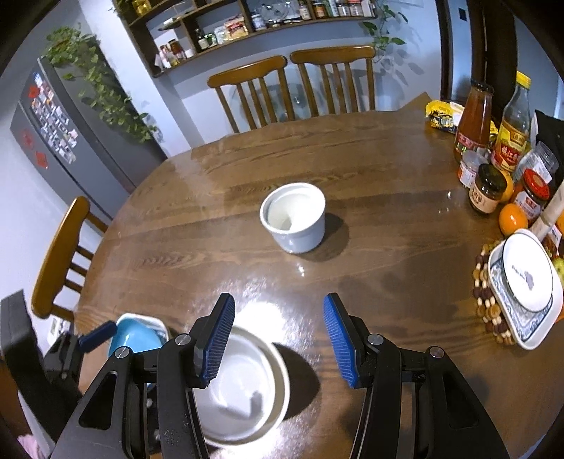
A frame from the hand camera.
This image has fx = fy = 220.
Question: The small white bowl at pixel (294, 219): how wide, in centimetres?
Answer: 8.1

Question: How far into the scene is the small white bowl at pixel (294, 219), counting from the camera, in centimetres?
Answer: 30.1

